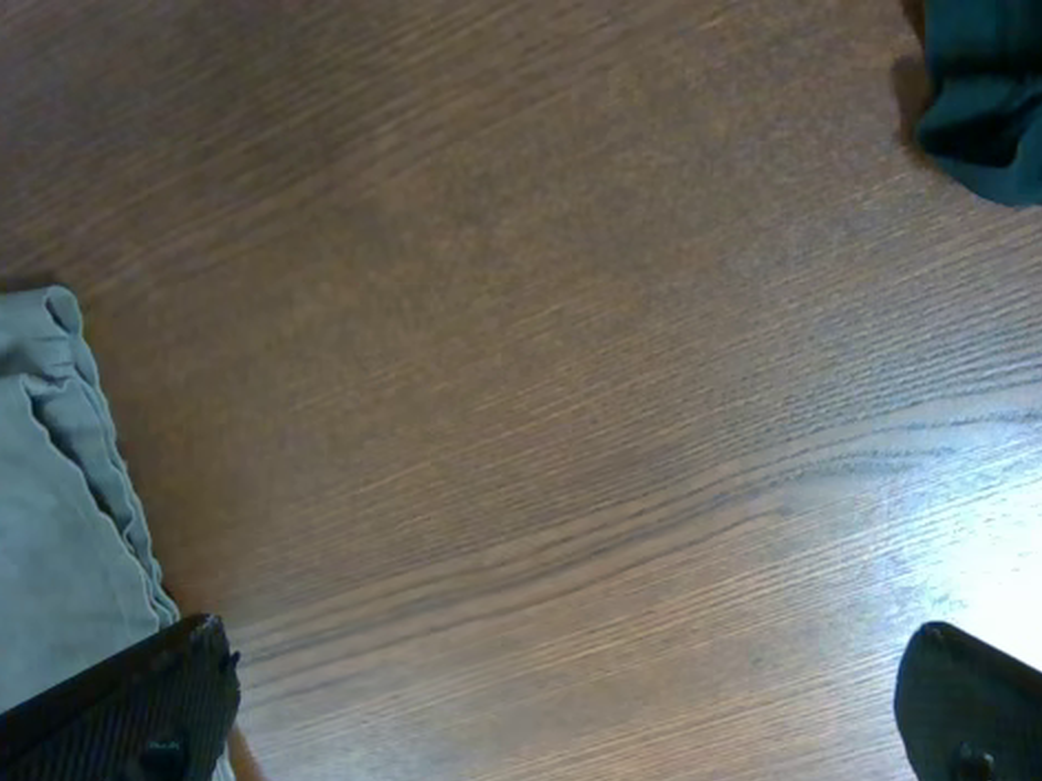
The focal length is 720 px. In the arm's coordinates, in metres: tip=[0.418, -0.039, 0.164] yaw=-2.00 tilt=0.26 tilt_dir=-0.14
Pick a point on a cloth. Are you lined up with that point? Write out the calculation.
Cloth: at (14, 592)
Spot straight below the gripper: (603, 404)
Gap right in the picture: about -0.250 m
Gap up in the picture: about -0.087 m
Picture right, in the arm's axes = (cos(yaw), sin(yaw)) = (cos(-2.00), sin(-2.00)) = (-0.416, -0.909)
Picture up, in the arm's axes = (-sin(yaw), cos(yaw)) = (0.909, -0.416)
Move = gap right * picture right + gap up * picture up = -0.250 * (-0.416, -0.909) + (-0.087) * (0.909, -0.416) = (0.025, 0.263) m
New position = tip + move = (0.418, -0.039) + (0.025, 0.263) = (0.443, 0.224) m
Length of the move = sqrt(0.025^2 + 0.263^2) = 0.264 m
Lined up (within 0.02 m)? 0.264 >= 0.02, so no
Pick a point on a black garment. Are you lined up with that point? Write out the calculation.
Black garment: at (1005, 131)
Spot straight below the gripper: (603, 404)
Gap right in the picture: about 0.126 m
Gap up in the picture: about 0.094 m
Picture right, in the arm's axes = (cos(yaw), sin(yaw)) = (cos(-2.00), sin(-2.00)) = (-0.416, -0.909)
Picture up, in the arm's axes = (-sin(yaw), cos(yaw)) = (0.909, -0.416)
Move = gap right * picture right + gap up * picture up = 0.126 * (-0.416, -0.909) + 0.094 * (0.909, -0.416) = (0.033, -0.154) m
New position = tip + move = (0.418, -0.039) + (0.033, -0.154) = (0.451, -0.193) m
Length of the move = sqrt(0.033^2 + (-0.154)^2) = 0.157 m
Lined up (within 0.02 m)? 0.157 >= 0.02, so no
